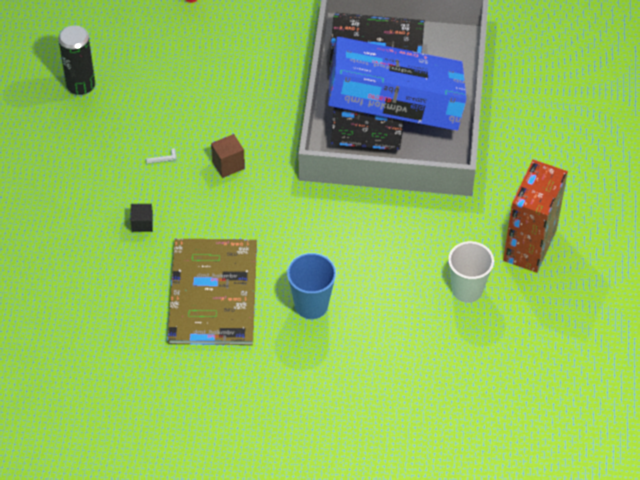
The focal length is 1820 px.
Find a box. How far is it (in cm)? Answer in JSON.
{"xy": [397, 83], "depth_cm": 306.7}
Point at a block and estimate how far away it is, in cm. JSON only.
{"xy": [141, 217], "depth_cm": 305.7}
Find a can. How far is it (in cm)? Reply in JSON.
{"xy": [77, 60], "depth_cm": 317.5}
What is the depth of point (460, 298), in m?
2.998
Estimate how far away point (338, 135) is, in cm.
313.6
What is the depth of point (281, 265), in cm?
304.5
